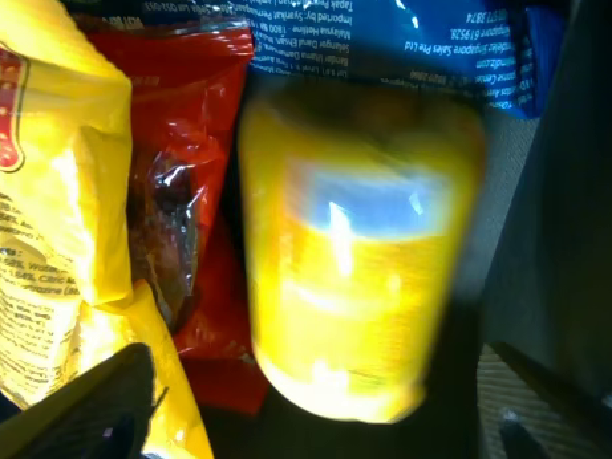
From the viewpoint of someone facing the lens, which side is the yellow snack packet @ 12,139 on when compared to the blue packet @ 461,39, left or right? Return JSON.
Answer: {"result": "right"}
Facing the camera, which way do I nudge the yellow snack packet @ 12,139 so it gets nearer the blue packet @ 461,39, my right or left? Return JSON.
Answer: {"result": "left"}
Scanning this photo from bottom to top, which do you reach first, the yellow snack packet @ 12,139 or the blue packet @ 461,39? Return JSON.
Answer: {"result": "the yellow snack packet"}
